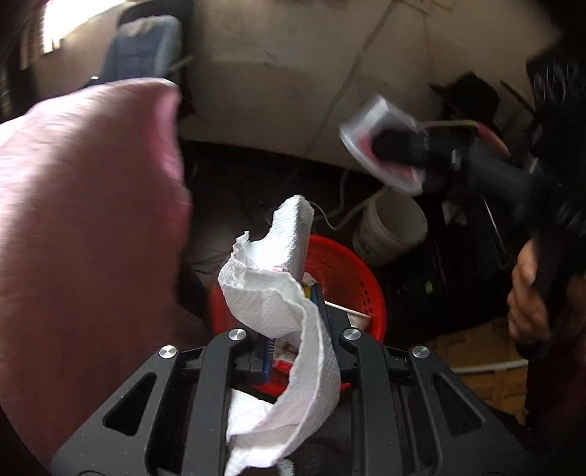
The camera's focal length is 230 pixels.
Which object lies further away from the lens, the tissue at (278, 304) or pixel (245, 140)?
Answer: Pixel (245, 140)
What's the z-distance of pixel (314, 381) from the camera?
Answer: 54 millimetres
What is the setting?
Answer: A dim, cluttered room indoors
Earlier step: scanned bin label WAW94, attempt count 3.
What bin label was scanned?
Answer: WAW94
Distance of pixel (182, 60) relative to the tissue at (278, 304)?
Answer: 827 millimetres
What depth would a depth sensor at the camera report for pixel (435, 233)?
Answer: 689 millimetres
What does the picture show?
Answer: A gripper holds a crumpled white tissue over a round red container on a dark floor, with pink fabric on the left and a second dark gripper on the right.
